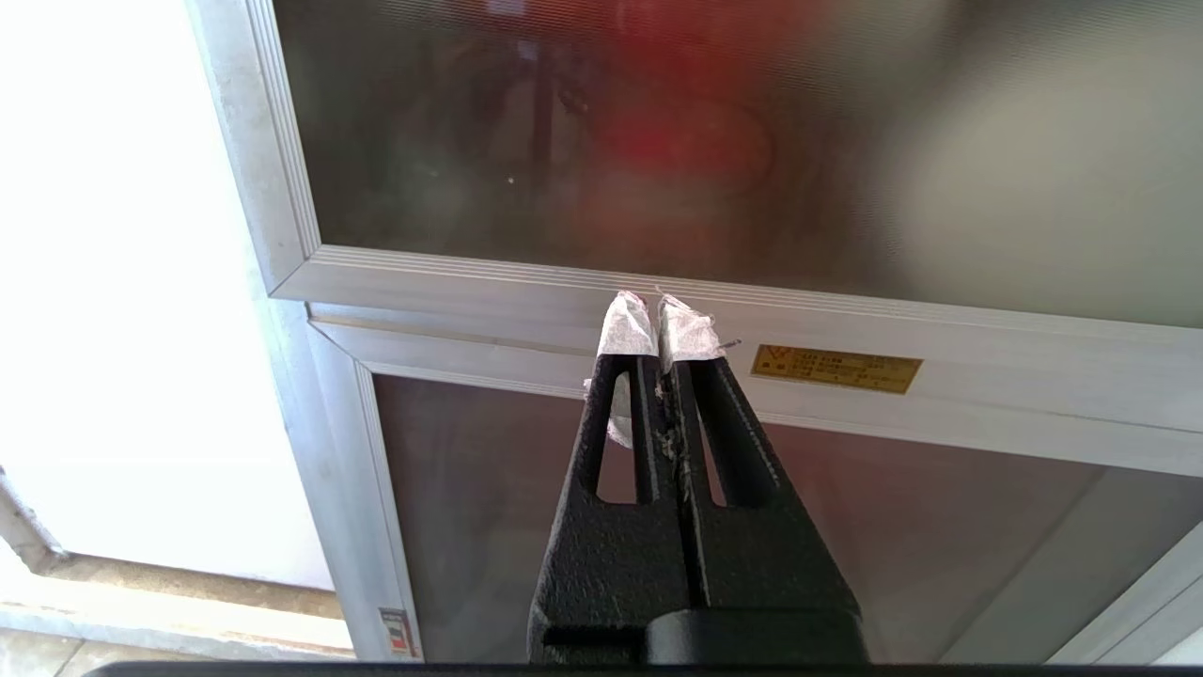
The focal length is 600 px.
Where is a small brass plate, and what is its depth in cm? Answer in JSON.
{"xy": [836, 368], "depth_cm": 32.7}
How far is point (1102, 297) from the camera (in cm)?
30.7
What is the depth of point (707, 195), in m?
0.298
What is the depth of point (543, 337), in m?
0.331
